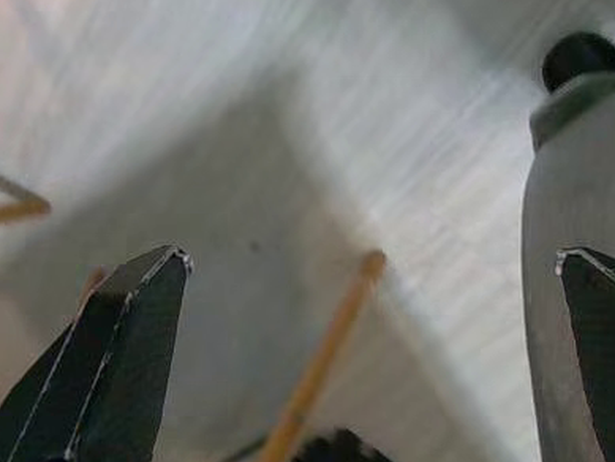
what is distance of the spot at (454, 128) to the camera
About 57.5 cm
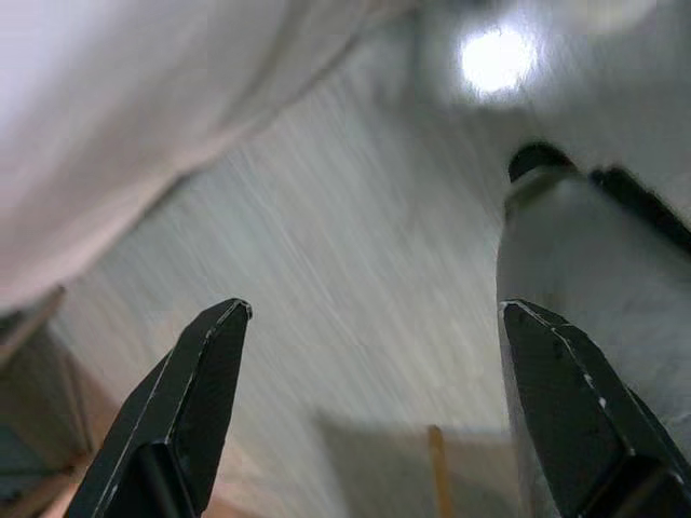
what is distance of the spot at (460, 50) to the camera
About 53.8 cm
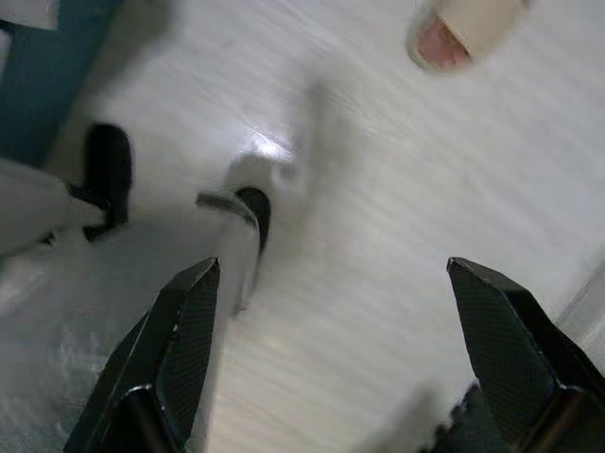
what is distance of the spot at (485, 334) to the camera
About 9.2 cm
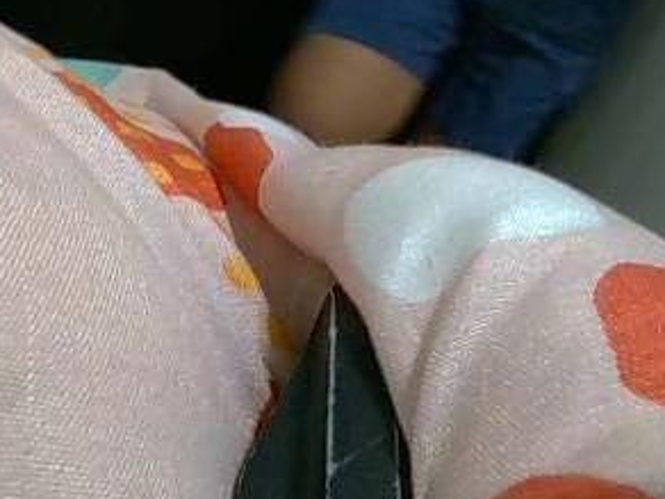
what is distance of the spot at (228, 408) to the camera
About 8.9 cm
